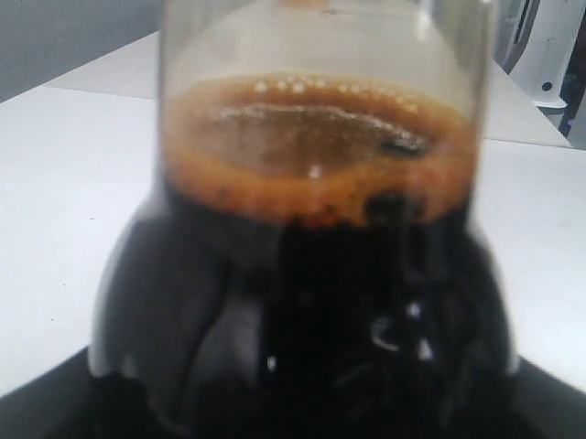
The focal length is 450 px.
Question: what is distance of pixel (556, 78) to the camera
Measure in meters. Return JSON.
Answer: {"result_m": 1.85}

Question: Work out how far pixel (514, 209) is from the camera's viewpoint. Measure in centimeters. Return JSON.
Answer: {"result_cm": 41}

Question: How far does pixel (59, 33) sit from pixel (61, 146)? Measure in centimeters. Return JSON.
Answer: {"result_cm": 80}

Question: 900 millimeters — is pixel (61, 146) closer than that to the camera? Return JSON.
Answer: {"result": true}

